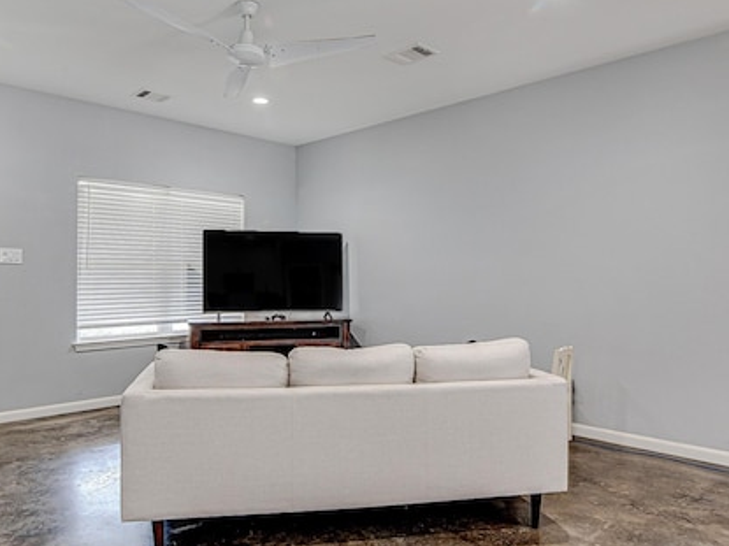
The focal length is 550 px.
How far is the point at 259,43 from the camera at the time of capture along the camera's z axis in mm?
3358

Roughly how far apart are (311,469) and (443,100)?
345 cm

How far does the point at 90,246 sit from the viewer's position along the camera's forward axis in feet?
15.1

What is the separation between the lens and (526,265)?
4359 millimetres

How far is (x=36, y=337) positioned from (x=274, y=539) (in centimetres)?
298

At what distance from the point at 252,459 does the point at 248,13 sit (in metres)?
2.25

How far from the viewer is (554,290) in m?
4.20

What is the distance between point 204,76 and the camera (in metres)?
3.96

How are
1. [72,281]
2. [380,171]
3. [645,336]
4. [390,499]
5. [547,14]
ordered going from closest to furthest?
1. [390,499]
2. [547,14]
3. [645,336]
4. [72,281]
5. [380,171]

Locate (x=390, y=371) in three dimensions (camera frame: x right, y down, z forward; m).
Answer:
(0.11, 0.43, 2.43)

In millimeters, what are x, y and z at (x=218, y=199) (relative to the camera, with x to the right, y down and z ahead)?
(-1494, -750, 5520)

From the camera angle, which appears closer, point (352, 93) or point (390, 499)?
point (390, 499)

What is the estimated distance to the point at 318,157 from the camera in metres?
5.98

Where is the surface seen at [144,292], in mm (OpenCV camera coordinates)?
(-2048, 180, 4989)

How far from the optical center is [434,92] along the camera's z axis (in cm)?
450

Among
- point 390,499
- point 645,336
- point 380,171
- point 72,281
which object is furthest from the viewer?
point 380,171

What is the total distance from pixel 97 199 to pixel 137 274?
2.49ft

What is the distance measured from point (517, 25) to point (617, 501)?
2.67 metres

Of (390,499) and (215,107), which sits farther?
(215,107)

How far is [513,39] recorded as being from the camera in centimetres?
352

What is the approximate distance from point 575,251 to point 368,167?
2224 mm

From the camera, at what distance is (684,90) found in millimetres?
3635

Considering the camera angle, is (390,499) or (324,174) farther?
(324,174)
